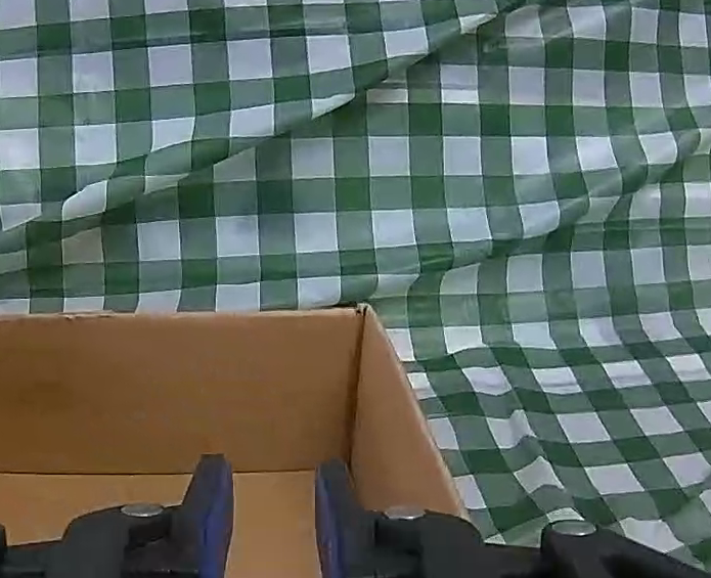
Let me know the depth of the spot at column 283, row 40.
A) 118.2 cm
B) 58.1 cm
B

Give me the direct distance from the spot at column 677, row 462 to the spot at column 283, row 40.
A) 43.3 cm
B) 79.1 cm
A

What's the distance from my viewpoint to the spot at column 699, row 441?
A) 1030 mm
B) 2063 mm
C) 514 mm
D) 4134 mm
C

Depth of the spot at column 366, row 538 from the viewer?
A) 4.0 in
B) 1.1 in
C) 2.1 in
A

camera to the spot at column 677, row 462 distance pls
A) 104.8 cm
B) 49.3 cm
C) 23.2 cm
B

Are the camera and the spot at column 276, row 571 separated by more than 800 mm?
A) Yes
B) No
B

